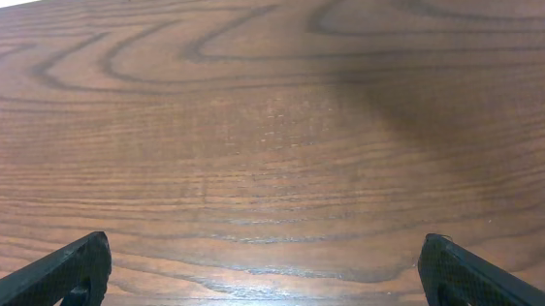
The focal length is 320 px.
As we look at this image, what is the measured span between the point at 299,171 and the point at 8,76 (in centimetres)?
38.3

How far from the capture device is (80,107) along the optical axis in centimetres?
35.0

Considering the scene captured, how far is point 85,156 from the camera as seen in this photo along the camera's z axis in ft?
1.11

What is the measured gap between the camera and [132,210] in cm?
31.6

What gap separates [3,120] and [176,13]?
0.818ft

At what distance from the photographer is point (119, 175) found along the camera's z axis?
1.067 feet

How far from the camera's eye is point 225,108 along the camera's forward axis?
1.039 feet

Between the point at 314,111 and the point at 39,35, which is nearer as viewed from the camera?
the point at 314,111

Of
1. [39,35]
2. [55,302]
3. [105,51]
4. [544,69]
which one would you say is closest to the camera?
[55,302]

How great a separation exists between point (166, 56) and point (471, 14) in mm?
306

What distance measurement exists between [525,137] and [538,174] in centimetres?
3.2

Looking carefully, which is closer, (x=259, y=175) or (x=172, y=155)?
(x=259, y=175)

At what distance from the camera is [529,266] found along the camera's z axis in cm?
24.7

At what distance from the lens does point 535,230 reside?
0.25m

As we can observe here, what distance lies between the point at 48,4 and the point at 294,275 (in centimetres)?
44.1

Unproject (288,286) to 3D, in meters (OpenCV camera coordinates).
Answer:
(0.014, 0.116, 0.276)

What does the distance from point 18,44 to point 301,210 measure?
41.0 centimetres

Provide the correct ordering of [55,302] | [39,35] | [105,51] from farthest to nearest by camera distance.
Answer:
1. [39,35]
2. [105,51]
3. [55,302]

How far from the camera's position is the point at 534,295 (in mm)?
63

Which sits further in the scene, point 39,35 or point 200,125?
point 39,35

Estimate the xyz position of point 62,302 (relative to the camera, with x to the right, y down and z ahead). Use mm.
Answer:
(-55, 39, 81)

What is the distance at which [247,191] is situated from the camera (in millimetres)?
298

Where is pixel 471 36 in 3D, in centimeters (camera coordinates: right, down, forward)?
(18.1, -10.6, 28.5)
